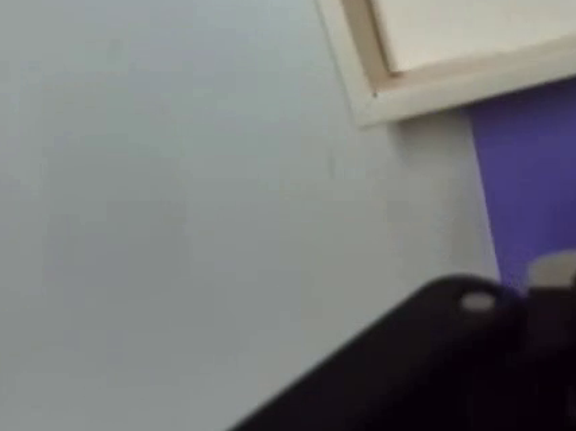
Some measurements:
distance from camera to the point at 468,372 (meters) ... 0.11
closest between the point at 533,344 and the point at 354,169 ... point at 533,344
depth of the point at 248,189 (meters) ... 0.26
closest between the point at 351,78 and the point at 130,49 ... point at 351,78
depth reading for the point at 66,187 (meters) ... 0.28
